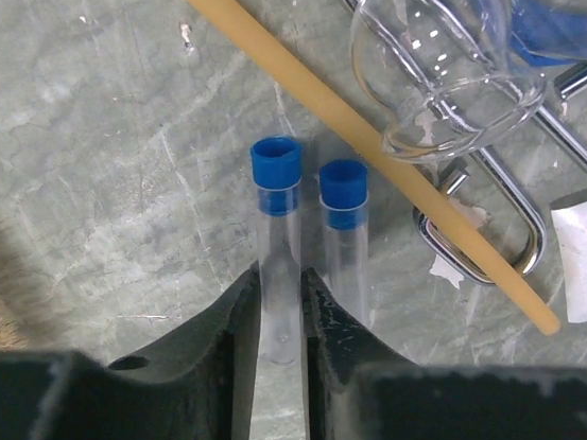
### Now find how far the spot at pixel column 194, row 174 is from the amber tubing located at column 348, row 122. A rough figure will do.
4 cm.

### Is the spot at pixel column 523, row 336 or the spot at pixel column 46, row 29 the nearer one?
The spot at pixel column 46, row 29.

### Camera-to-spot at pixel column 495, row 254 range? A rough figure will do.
14 cm.

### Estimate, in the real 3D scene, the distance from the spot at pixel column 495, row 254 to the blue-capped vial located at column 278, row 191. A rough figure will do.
7 cm.

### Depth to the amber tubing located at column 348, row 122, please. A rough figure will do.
12 cm.

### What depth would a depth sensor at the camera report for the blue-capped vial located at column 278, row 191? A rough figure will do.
12 cm.

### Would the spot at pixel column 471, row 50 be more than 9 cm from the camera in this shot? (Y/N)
Y.

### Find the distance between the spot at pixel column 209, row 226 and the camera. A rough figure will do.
14 cm.

